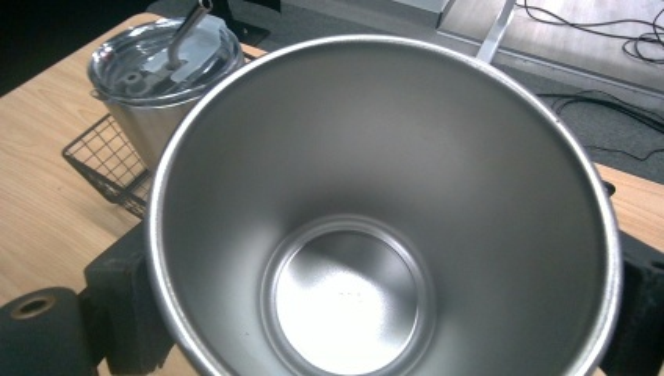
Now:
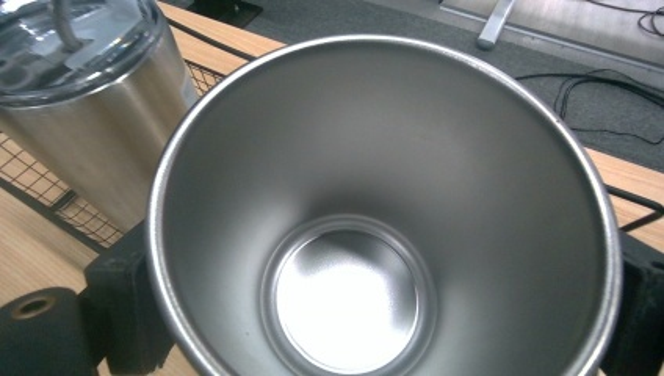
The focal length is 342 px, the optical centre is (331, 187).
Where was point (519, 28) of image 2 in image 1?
[511, 52]
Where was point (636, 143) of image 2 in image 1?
[624, 159]
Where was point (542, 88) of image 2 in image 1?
hidden
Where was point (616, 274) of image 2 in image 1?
on the gripper
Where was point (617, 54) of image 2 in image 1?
[604, 76]
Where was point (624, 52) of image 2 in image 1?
[610, 74]
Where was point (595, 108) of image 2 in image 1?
[585, 126]
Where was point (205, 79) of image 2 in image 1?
hidden
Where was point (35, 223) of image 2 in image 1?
[97, 213]
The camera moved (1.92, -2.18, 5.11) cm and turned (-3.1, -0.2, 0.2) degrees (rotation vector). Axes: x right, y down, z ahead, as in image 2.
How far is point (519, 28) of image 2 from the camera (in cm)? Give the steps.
In image 1: (511, 52)
Lens distortion: small
With the camera's turn undone = (511, 52) rotated by (3.1, 0.2, -0.2) degrees = (516, 29)
Parallax in x = 516 − 519 = -3 px, too small to triangulate
Depth by eye ≈ 146.8 cm
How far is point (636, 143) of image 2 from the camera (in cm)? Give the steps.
In image 1: (624, 159)
Lens distortion: small
With the camera's turn undone = (624, 159) rotated by (3.1, 0.2, -0.2) degrees = (628, 139)
Parallax in x = 628 − 636 = -8 px, too small to triangulate
Depth by eye ≈ 115.9 cm
